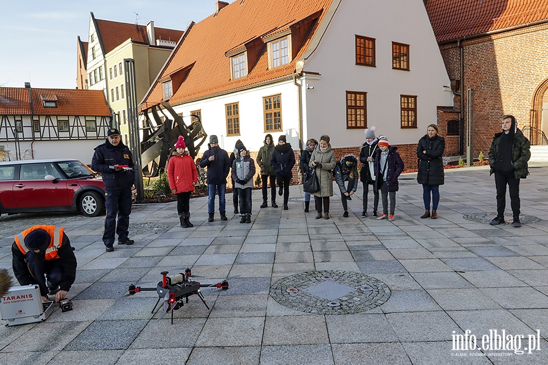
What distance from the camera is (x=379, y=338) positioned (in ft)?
10.9

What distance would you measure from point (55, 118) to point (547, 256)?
43.7m

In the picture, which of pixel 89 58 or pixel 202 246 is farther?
pixel 89 58

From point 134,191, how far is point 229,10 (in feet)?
70.2

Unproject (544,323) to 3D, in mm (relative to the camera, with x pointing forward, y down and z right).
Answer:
(3490, 1250, 2394)

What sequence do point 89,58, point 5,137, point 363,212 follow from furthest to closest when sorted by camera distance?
point 89,58 → point 5,137 → point 363,212

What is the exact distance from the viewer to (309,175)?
8.77 m

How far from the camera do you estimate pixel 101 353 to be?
3271 millimetres

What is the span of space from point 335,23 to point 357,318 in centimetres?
1653

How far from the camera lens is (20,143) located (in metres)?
37.6

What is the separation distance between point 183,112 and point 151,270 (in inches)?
896

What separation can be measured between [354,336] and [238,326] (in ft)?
3.45

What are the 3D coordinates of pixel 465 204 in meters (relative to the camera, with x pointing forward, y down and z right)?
(9.72, 0.55, 4.73)

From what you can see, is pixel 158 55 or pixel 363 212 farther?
pixel 158 55

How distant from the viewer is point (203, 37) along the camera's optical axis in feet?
99.5

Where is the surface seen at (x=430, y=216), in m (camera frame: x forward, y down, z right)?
(8.40, 0.73, 3.33)

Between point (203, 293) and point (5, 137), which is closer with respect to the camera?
point (203, 293)

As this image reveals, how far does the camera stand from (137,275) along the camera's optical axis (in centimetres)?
525

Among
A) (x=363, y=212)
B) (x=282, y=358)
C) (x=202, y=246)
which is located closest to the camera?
(x=282, y=358)

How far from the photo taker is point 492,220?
747 centimetres

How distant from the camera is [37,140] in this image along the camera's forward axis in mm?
38438

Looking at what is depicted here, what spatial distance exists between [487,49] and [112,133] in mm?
23266

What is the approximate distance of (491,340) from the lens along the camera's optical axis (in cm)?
324
